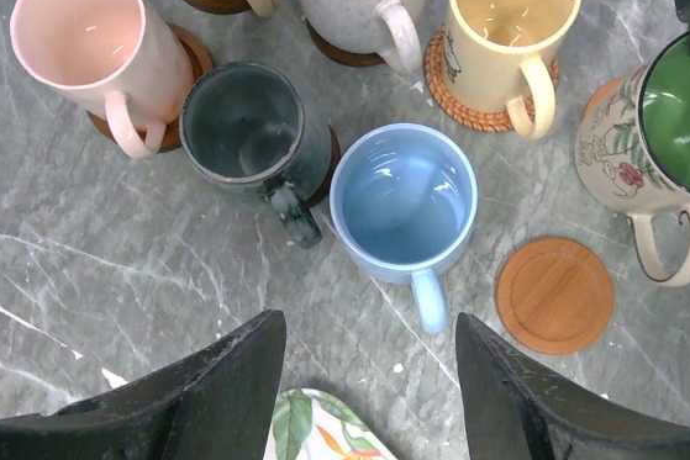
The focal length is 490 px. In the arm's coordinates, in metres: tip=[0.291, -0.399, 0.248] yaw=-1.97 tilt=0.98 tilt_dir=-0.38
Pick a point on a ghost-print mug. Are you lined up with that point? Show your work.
Ghost-print mug: at (511, 15)
Going straight down, the gripper lands at: (402, 323)
Error right in the image ≈ 0.084 m
Error up in the image ≈ 0.238 m
Image right, in the arm's axes = (cos(yaw), sin(yaw)) = (cos(-1.97), sin(-1.97)) = (-0.389, -0.921)
Image up, in the arm's axes = (-sin(yaw), cos(yaw)) = (0.921, -0.389)
Move = error right × image right + error up × image up = 0.084 × (-0.389, -0.921) + 0.238 × (0.921, -0.389) = (0.187, -0.170) m
Goal = tip + move = (0.291, -0.399) + (0.187, -0.170) = (0.478, -0.569) m
Distance to move = √(0.187² + (-0.170)²) = 0.253 m
Lined up (within 0.02 m)? 0.253 ≥ 0.02, so no
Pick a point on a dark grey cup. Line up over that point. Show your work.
Dark grey cup: at (257, 142)
Going straight down, the gripper lands at: (402, 323)
Error right in the image ≈ -0.115 m
Error up in the image ≈ 0.142 m
Image right, in the arm's axes = (cos(yaw), sin(yaw)) = (cos(-1.97), sin(-1.97)) = (-0.389, -0.921)
Image up, in the arm's axes = (-sin(yaw), cos(yaw)) = (0.921, -0.389)
Move = error right × image right + error up × image up = -0.115 × (-0.389, -0.921) + 0.142 × (0.921, -0.389) = (0.176, 0.051) m
Goal = tip + move = (0.291, -0.399) + (0.176, 0.051) = (0.467, -0.348) m
Distance to move = √(0.176² + 0.051²) = 0.183 m
Already lined up (within 0.02 m)? 0.183 ≥ 0.02, so no
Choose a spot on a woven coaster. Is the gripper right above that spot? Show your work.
Woven coaster: at (482, 121)
Going straight down, the gripper lands at: (402, 323)
Error right in the image ≈ 0.063 m
Error up in the image ≈ 0.161 m
Image right, in the arm's axes = (cos(yaw), sin(yaw)) = (cos(-1.97), sin(-1.97)) = (-0.389, -0.921)
Image up, in the arm's axes = (-sin(yaw), cos(yaw)) = (0.921, -0.389)
Move = error right × image right + error up × image up = 0.063 × (-0.389, -0.921) + 0.161 × (0.921, -0.389) = (0.124, -0.121) m
Goal = tip + move = (0.291, -0.399) + (0.124, -0.121) = (0.415, -0.520) m
Distance to move = √(0.124² + (-0.121)²) = 0.173 m
Lined up (within 0.02 m)? 0.173 ≥ 0.02, so no
